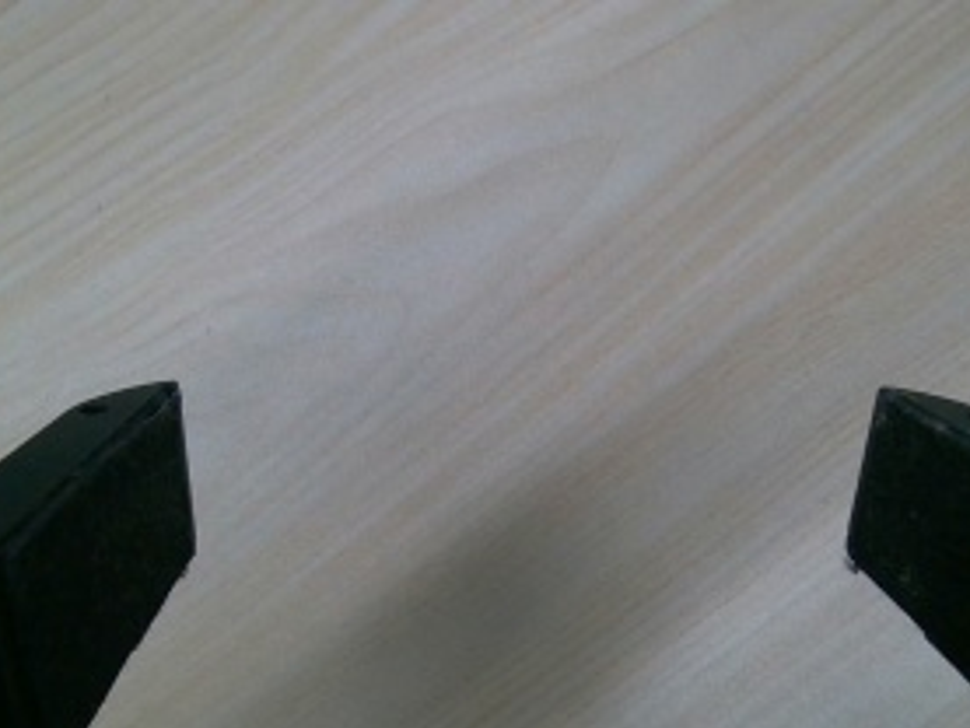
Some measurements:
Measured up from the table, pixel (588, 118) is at 0.0 centimeters.
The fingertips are 4.5 centimeters off the table.
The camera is 15.5 centimeters above the table.
